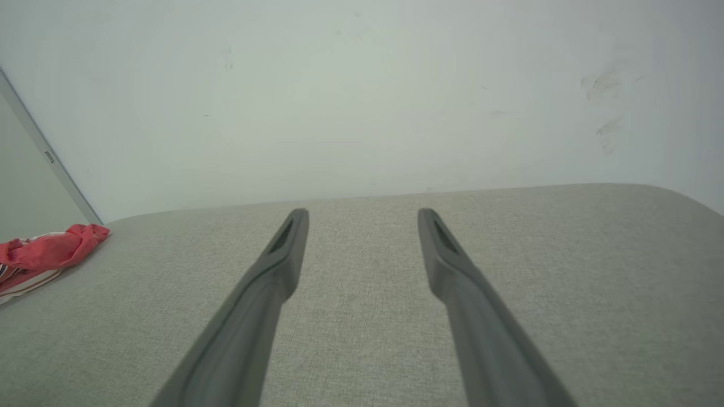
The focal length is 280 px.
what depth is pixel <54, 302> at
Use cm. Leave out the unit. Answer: 35.0
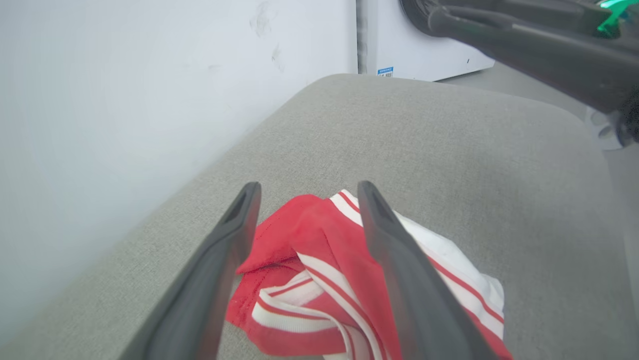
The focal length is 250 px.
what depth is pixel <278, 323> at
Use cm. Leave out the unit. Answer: 15.0
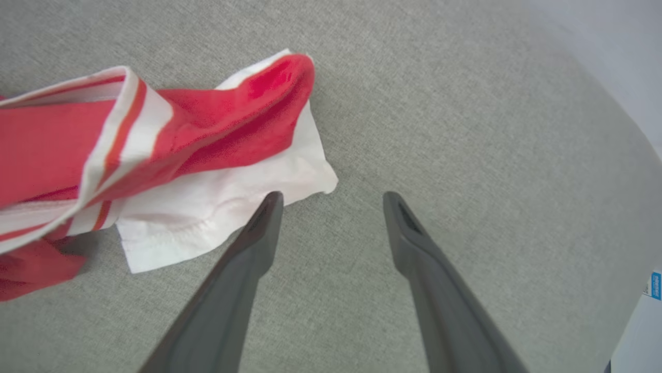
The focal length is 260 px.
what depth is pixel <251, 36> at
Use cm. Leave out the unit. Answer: 14.5
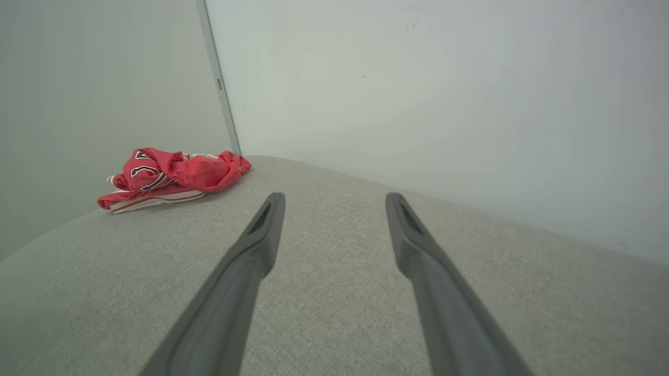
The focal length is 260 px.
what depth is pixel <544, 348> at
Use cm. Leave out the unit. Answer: 17.3
